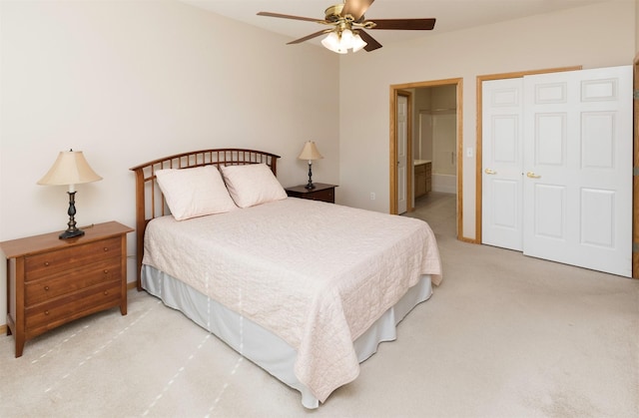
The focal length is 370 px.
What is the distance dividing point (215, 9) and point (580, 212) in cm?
423

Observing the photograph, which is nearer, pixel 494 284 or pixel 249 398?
pixel 249 398

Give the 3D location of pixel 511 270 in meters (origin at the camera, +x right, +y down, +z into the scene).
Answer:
(1.95, 0.63, 3.72)

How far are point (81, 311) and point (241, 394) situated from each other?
4.68ft

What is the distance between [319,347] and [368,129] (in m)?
4.21

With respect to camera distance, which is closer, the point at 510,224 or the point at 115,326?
the point at 115,326

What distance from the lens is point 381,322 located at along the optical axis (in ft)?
7.97

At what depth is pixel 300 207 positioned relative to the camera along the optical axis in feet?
12.0

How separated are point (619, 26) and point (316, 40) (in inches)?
128

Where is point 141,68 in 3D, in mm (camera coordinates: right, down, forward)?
(-1580, -1248, 3252)

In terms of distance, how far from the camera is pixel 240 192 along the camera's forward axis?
3666 millimetres

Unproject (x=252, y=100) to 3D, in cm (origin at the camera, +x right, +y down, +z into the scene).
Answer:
(-79, -127, 428)

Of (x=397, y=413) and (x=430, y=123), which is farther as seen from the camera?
(x=430, y=123)

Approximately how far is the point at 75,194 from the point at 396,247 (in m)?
2.50

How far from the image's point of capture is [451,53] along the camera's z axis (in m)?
4.58

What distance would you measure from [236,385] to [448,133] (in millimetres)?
8151

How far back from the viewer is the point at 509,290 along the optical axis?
128 inches

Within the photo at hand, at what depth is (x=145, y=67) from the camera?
10.8 feet

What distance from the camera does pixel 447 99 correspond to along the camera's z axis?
8.68 metres

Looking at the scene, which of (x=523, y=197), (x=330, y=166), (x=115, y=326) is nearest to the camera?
(x=115, y=326)

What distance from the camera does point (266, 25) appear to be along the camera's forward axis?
13.7 ft

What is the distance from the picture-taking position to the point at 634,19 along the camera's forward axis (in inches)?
136

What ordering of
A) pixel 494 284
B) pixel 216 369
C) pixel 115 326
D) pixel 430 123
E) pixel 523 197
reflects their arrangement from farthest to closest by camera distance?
1. pixel 430 123
2. pixel 523 197
3. pixel 494 284
4. pixel 115 326
5. pixel 216 369
